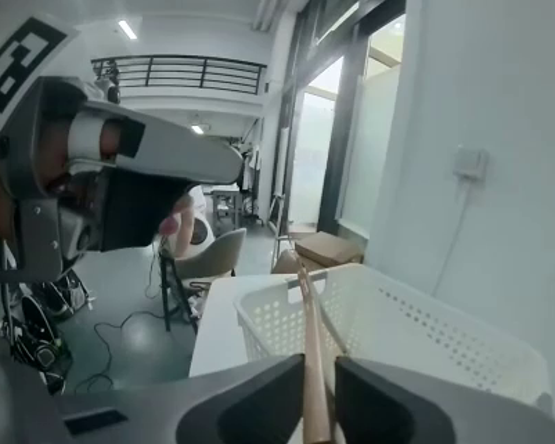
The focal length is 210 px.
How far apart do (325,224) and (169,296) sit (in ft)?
5.108

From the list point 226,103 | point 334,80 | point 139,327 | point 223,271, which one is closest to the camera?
point 223,271

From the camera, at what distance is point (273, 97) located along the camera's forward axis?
4129 mm

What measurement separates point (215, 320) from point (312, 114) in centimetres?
355.2

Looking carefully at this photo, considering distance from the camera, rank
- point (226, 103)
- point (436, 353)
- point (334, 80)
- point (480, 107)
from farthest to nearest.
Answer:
point (226, 103) > point (334, 80) > point (480, 107) > point (436, 353)

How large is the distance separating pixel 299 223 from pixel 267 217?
952 mm

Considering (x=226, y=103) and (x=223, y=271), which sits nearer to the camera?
(x=223, y=271)

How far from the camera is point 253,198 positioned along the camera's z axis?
14.526 feet

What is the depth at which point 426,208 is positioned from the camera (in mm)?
594

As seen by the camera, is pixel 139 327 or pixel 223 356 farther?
pixel 139 327

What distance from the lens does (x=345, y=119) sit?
1.763m

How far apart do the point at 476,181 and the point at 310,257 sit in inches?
30.17

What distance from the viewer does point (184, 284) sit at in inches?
48.23

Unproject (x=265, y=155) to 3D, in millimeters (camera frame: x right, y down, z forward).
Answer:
(-279, -1378, 4346)

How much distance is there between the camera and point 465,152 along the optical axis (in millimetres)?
436

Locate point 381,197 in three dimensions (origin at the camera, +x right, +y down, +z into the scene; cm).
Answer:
(44.1, -11.7, 82.5)

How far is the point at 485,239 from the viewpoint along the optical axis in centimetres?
38.5

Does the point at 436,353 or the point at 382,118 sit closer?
the point at 436,353

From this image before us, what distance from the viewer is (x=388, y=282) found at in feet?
1.048

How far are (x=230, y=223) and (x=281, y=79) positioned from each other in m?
3.146

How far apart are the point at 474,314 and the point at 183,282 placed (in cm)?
140.1

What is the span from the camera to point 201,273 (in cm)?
121.2

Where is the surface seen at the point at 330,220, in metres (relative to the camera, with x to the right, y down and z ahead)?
(0.514, -0.020, 2.010)
